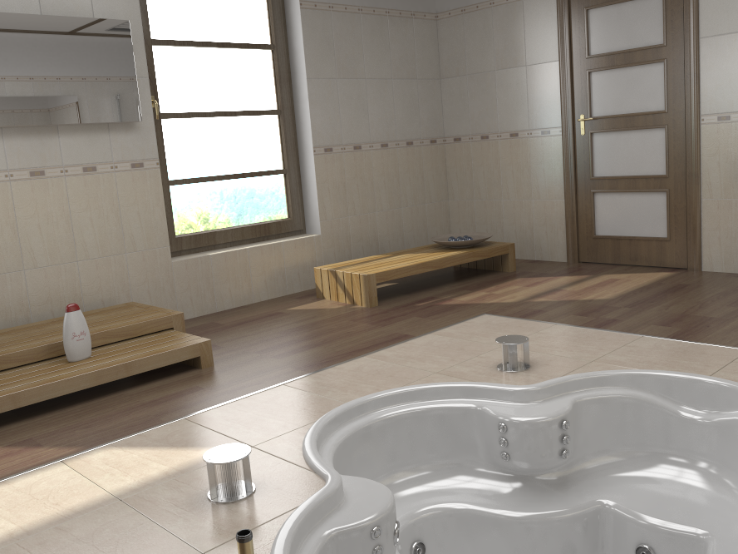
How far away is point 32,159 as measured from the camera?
4201mm

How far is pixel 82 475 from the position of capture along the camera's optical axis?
8.48ft

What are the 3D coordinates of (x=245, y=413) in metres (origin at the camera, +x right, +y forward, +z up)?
(-0.51, 3.04, -0.56)

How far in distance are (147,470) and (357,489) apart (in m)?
0.75

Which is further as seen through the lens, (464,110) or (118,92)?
(464,110)

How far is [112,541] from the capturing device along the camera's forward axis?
2.10 metres

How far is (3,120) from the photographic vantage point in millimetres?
4004

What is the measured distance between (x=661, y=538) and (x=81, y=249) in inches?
136

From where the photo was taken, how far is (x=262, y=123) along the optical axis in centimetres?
546

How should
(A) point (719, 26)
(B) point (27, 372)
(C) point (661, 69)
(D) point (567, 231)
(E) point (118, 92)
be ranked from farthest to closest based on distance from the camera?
(D) point (567, 231)
(C) point (661, 69)
(A) point (719, 26)
(E) point (118, 92)
(B) point (27, 372)

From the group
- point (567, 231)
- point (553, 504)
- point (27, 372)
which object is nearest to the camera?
point (553, 504)

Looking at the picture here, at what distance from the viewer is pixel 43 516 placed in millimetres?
2292

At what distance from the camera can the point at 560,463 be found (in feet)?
9.64

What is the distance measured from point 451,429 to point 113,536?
1.45 m

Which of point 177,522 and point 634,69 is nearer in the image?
point 177,522

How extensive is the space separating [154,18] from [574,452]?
375 cm

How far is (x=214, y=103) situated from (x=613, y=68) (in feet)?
9.47

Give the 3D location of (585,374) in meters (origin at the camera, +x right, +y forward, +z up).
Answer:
(0.91, 3.10, -0.41)

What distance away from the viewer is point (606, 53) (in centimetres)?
532

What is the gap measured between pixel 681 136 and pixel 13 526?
181 inches

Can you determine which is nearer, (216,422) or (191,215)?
(216,422)

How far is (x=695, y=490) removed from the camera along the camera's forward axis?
288 cm

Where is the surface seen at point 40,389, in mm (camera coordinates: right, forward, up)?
(-1412, 3205, -483)
